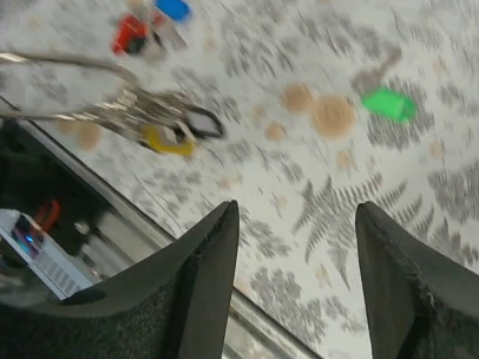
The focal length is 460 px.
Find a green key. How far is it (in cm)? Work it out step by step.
Position in the image: (384, 102)
Edge pixels: (367, 95), (414, 114)
Apparent size = √((414 - 367)² + (114 - 95)²) = 51 px
Physical size ≈ 4.4 cm
Distance from the camera = focal length · physical size / apparent size = 460 · 4.4 / 51 = 39.7 cm
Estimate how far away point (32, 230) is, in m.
0.532
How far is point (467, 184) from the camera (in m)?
0.366
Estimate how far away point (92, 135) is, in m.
0.522
